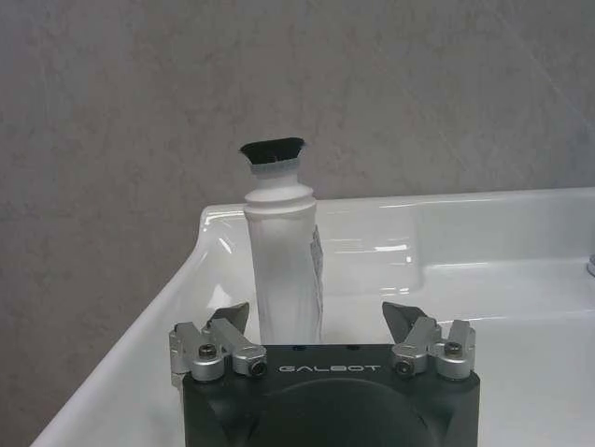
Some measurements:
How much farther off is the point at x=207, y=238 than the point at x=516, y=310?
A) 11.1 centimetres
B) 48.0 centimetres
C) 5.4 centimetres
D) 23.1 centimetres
C) 5.4 centimetres
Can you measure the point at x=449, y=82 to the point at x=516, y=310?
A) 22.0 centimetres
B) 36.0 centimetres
A) 22.0 centimetres
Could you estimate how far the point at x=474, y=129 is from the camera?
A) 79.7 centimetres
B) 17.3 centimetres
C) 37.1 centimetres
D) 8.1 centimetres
C) 37.1 centimetres
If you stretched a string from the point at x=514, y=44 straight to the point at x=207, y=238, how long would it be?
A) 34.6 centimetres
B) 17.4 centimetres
A) 34.6 centimetres
